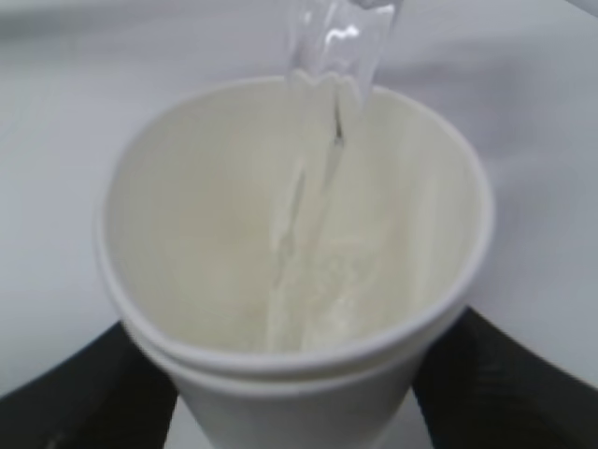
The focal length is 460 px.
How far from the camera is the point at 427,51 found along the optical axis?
1.211 ft

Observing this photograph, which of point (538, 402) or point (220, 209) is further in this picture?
point (220, 209)

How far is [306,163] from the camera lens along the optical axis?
119mm

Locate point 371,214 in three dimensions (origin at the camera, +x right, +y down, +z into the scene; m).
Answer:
(0.019, 0.002, 0.122)

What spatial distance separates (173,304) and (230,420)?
3.3 cm

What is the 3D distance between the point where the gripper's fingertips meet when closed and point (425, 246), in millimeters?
38

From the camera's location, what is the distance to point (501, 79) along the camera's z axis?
1.105 feet

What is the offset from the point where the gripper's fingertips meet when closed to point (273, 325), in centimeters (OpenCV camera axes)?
(-0.8, 1.2, 2.7)

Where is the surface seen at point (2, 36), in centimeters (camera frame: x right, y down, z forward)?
(-24.7, -14.1, 38.2)

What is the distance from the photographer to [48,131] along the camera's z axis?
287 millimetres

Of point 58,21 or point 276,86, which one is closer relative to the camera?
point 276,86

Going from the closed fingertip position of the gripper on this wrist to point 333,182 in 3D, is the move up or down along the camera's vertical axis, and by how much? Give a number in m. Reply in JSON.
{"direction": "up", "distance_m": 0.032}

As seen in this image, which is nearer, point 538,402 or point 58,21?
point 538,402

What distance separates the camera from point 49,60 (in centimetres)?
35.4

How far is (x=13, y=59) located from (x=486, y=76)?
358mm

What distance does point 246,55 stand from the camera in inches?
14.30

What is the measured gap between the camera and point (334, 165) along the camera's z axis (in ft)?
0.394

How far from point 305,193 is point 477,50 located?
307 mm

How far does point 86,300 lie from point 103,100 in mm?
166

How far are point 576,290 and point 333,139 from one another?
0.153 m

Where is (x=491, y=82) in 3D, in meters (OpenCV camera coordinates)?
(0.138, -0.090, 0.334)

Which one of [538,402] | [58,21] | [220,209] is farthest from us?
[58,21]

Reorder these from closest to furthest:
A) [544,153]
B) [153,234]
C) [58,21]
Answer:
[153,234] → [544,153] → [58,21]

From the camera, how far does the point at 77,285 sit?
0.670ft

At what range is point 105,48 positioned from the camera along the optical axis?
0.369 m

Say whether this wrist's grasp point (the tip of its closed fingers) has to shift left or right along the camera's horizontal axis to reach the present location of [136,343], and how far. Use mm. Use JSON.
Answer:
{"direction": "left", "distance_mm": 29}
